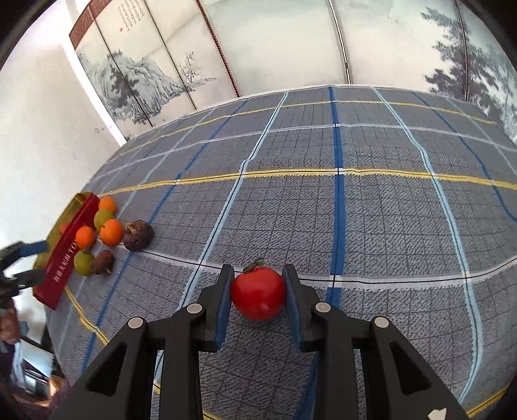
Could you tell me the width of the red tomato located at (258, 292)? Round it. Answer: 3 cm
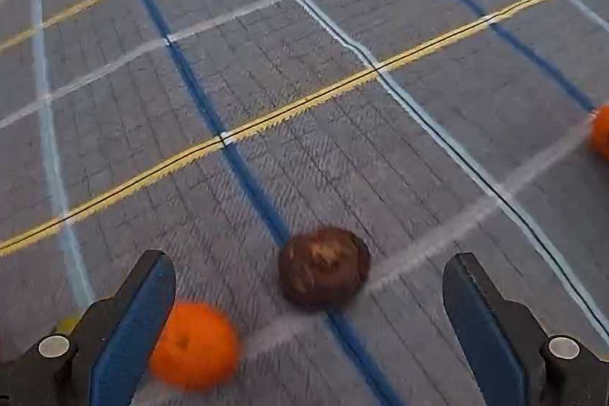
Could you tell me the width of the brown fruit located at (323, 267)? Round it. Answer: 4 cm
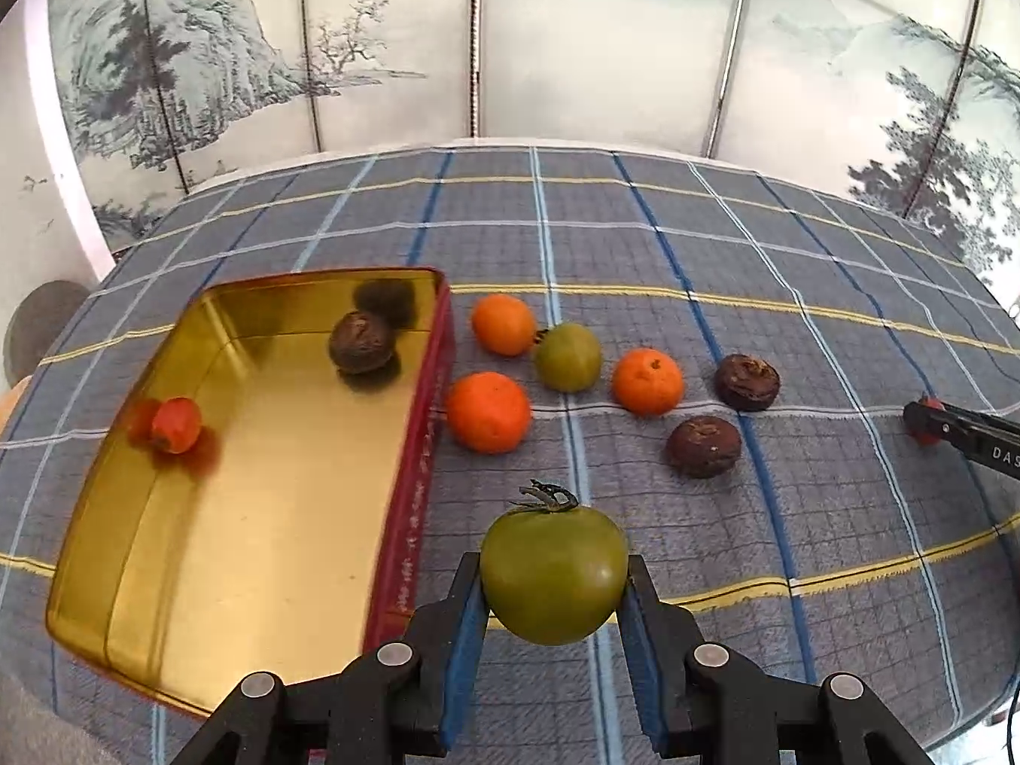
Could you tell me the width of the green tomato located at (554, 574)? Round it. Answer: 3 cm
